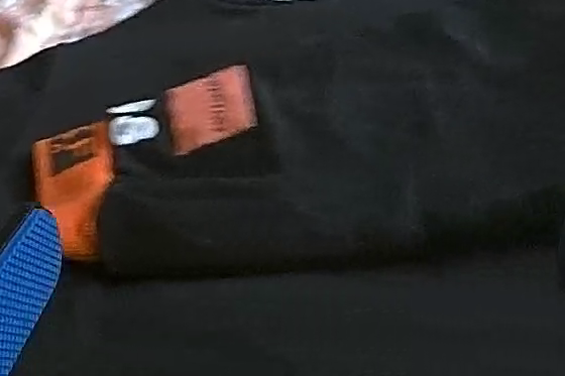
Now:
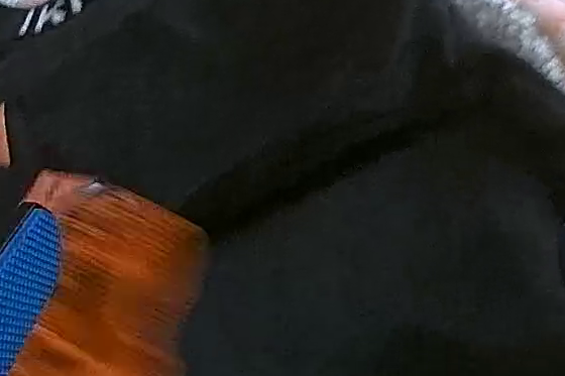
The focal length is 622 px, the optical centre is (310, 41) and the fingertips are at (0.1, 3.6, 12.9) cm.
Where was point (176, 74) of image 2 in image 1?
[465, 86]
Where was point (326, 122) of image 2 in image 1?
out of view
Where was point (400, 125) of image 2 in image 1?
out of view
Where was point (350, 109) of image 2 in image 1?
out of view
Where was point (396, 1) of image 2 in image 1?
out of view
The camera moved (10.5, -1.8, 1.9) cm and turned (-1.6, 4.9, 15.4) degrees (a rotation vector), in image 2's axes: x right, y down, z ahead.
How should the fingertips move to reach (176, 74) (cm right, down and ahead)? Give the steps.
Same point in image 1: (465, 86)
Lens distortion: small
With the camera's turn undone = (465, 86) rotated by (1.6, -4.9, -15.4) degrees = (414, 33)
Parallax in x = 414 - 176 = 238 px
Pixels from centre = 414 - 310 = 104 px
Depth = (focal length * move right - pixels from centre * move ahead) / parallax = (622 * 10.5 - 104 * 1.9) / 238 = (6531 - 197.6) / 238 = 6333.4 / 238 = 26.6 cm
Right of the camera = (x - centre x) * depth / focal length = (176 - 310) * 26.6 / 622 = -5.7 cm
Down from the camera = (y - centre y) * depth / focal length = (74 - 41) * 26.6 / 622 = 1.4 cm
From the fingertips = (right, down, depth) - fingertips = (-5.7, 1.4, 26.6) - (0.1, 3.6, 12.9) = (-5.8, -2.2, 13.7) cm
Is that point where the fingertips would close? no
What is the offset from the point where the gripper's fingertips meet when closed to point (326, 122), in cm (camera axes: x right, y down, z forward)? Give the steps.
Same point in image 1: out of view, so can't triangulate
Depth by eye ~ 19.5 cm
Right of the camera = (x - centre x) * depth / focal length = (326 - 310) * 19.5 / 622 = 0.5 cm
Down from the camera = (y - centre y) * depth / focal length = (122 - 41) * 19.5 / 622 = 2.5 cm
From the fingertips = (right, down, depth) - fingertips = (0.5, 2.5, 19.5) - (0.1, 3.6, 12.9) = (0.4, -1.1, 6.6) cm
Is that point where the fingertips would close? no
